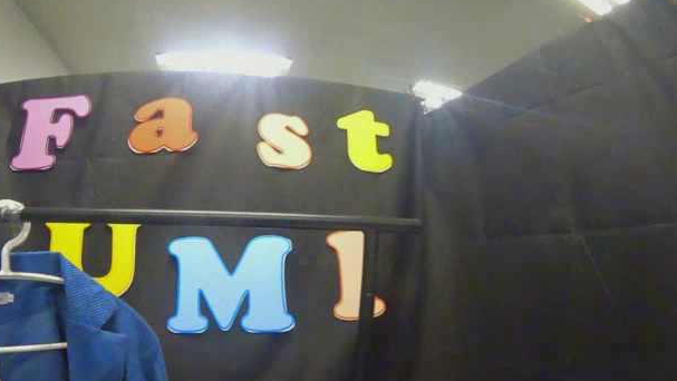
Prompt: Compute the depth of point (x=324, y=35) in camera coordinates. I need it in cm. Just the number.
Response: 241.5

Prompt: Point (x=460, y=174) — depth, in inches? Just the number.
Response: 40.1

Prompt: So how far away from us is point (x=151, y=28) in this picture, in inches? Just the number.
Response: 83.6

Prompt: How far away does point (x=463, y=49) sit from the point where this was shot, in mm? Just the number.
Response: 2478

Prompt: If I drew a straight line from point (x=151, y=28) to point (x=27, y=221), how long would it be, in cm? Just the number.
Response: 252.9

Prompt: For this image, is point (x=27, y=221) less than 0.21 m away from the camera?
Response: nope

